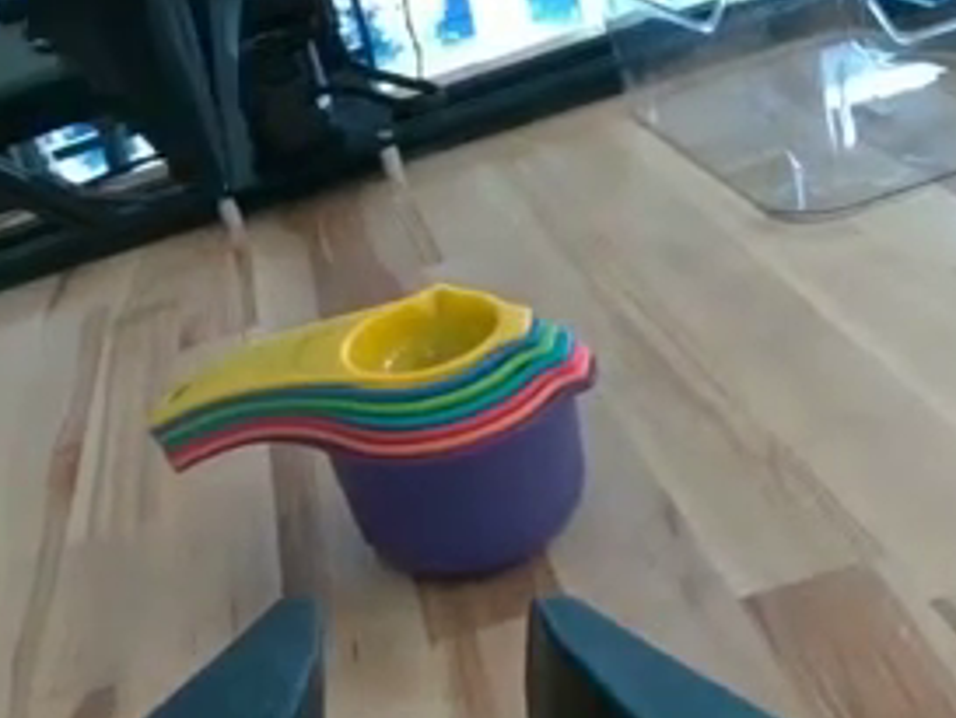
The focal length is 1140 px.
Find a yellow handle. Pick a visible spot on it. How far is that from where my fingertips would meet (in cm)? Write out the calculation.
Where the fingertips would meet: at (440, 639), depth ≈ 10.9 cm
Yellow handle: at (397, 344), depth ≈ 36.9 cm
Forward = object depth - fingertip depth = 36.9 - 10.9 = 26.0 cm
Right of the fingertips ≈ 1.1 cm
Down from the fingertips ≈ -5.1 cm
Straight-line distance = √(forward² + right² + down²) = √(26.0² + 1.1² + (-5.1)²) = 26.5 cm
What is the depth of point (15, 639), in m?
0.411
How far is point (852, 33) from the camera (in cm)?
46.3
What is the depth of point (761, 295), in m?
0.463
